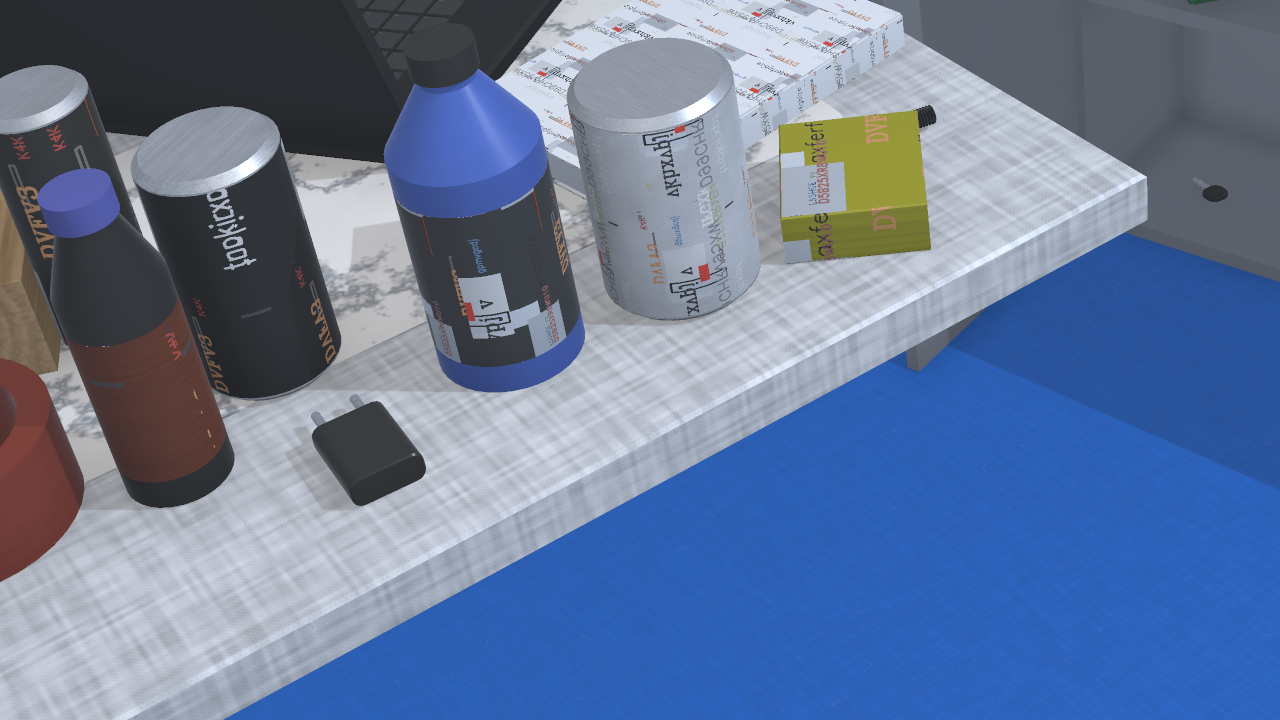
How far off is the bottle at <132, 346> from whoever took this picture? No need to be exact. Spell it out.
Ninety-one centimetres
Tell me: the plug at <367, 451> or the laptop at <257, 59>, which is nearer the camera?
The plug
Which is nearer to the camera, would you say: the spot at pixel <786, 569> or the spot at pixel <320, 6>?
The spot at pixel <320, 6>
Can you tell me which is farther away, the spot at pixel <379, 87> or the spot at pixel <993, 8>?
The spot at pixel <993, 8>
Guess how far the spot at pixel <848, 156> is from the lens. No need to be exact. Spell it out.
One hundred five centimetres
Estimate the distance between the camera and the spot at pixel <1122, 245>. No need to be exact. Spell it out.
Two hundred thirty-nine centimetres
